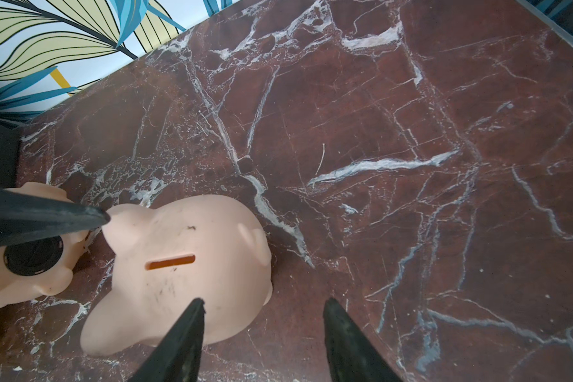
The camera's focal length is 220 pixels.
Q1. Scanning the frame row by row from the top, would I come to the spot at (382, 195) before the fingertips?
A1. yes

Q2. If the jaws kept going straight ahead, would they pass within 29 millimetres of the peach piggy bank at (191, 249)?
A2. no

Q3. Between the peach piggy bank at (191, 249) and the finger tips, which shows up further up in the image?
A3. the peach piggy bank at (191, 249)

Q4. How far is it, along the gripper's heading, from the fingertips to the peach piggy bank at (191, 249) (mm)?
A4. ~34 millimetres

